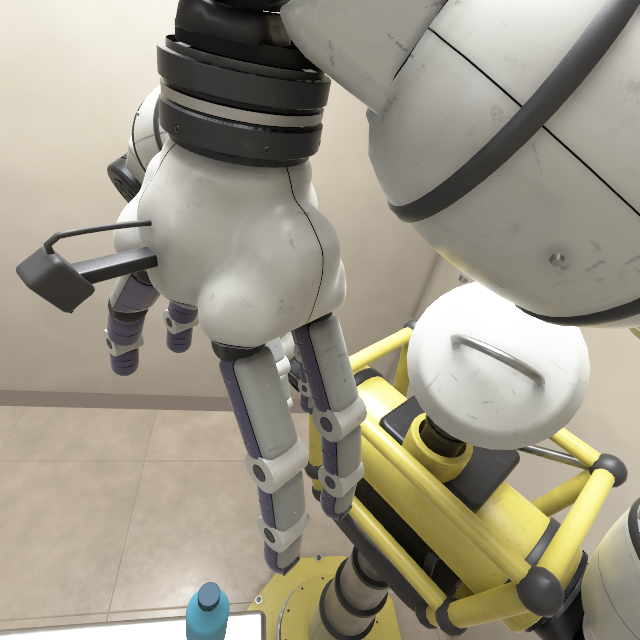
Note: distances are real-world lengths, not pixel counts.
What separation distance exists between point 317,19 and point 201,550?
1868mm

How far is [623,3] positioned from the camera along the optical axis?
0.128 m

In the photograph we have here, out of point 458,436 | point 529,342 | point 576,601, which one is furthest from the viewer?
point 576,601

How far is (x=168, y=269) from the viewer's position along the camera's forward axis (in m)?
0.216

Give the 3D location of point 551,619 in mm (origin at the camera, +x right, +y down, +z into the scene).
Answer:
(339, 439, 600)

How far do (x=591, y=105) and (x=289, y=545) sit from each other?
282mm

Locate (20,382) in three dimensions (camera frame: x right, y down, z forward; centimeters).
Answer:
(-148.3, 30.9, 202.9)

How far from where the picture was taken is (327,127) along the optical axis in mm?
1474

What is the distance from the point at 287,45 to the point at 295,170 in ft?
0.202

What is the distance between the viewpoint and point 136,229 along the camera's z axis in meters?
0.247

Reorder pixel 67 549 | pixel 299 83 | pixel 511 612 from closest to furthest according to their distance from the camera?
pixel 299 83, pixel 511 612, pixel 67 549

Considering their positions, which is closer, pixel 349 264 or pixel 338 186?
pixel 338 186

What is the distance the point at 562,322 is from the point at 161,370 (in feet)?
6.949

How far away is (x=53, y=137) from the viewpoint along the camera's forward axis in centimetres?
138.6

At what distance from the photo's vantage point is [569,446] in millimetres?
725

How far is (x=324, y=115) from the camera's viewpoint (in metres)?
1.448

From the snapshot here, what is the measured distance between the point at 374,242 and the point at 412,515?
4.177 feet

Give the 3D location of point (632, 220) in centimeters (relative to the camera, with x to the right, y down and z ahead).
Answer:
(11.6, -3.7, 15.2)

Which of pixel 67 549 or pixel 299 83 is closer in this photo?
pixel 299 83

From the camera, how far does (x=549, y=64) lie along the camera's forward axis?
135 mm

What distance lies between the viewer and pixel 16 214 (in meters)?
1.527

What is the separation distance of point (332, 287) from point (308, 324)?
4.1 centimetres
